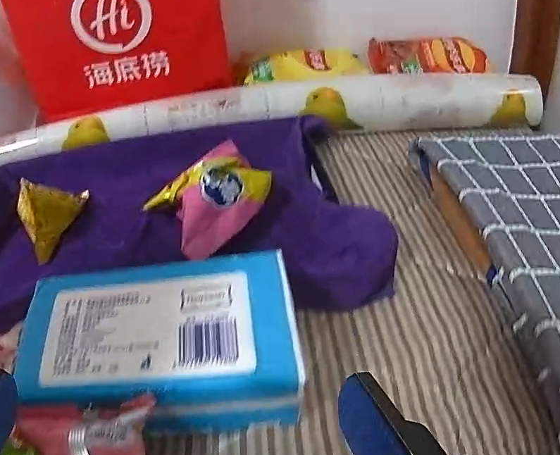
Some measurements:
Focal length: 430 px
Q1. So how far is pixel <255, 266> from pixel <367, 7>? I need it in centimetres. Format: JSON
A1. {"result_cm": 45.5}

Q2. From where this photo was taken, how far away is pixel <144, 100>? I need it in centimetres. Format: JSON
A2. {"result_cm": 45.7}

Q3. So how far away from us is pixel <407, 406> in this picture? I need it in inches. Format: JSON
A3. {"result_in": 9.5}

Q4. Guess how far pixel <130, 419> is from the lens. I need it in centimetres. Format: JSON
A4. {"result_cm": 18.2}

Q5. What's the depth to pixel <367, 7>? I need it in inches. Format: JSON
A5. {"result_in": 21.1}

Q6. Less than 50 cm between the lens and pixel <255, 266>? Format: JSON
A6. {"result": true}

